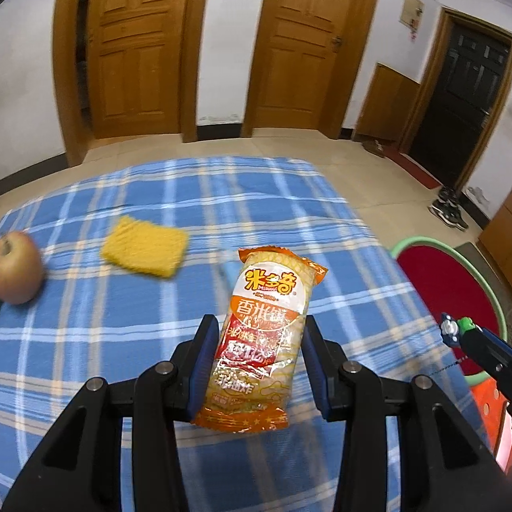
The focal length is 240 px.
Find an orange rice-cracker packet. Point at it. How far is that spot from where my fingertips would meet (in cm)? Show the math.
Where the fingertips would meet: at (261, 322), depth ≈ 13.1 cm
Orange rice-cracker packet: at (248, 392), depth ≈ 9.1 cm
Forward = object depth - fingertip depth = 9.1 - 13.1 = -4.0 cm
Right of the fingertips ≈ -0.5 cm
Down from the fingertips ≈ 2.1 cm
Straight-line distance = sqrt(forward^2 + right^2 + down^2) = sqrt((-4.0)^2 + (-0.5)^2 + 2.1^2) = 4.5 cm
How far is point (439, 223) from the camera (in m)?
1.418
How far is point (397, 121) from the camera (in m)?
2.054
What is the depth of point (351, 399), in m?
0.065
